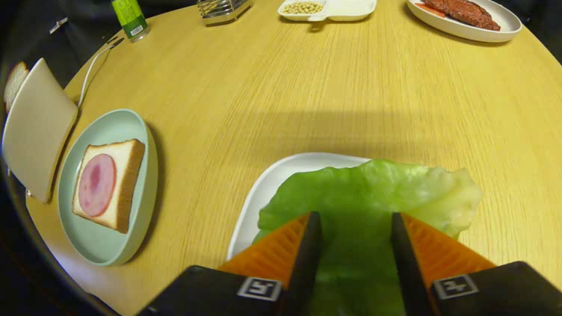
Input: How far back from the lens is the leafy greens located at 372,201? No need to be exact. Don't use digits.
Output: fourteen centimetres
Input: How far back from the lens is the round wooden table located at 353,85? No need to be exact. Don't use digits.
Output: twenty-three centimetres
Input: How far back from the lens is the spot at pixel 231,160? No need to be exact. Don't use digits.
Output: twenty-two centimetres
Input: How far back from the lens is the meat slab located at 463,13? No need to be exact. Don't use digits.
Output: twenty-three centimetres
